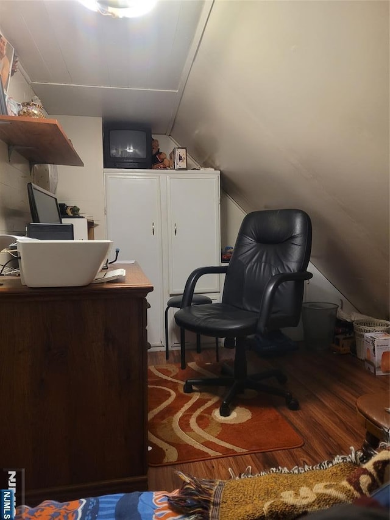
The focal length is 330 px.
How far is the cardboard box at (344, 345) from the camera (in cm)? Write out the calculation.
Edge pixels: (332, 344), (354, 344)
True size ≈ 18.5 cm
Size in the image = 354 − 332 = 22 px
Distance from the camera = focal length × true size / size in the image = 330 × 18.5 / 22 = 277.5 cm
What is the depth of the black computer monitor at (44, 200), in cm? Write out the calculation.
Edge pixels: (33, 184), (33, 222)
True size ≈ 21.1 cm
Size in the image = 222 − 184 = 38 px
Distance from the camera = focal length × true size / size in the image = 330 × 21.1 / 38 = 183.2 cm
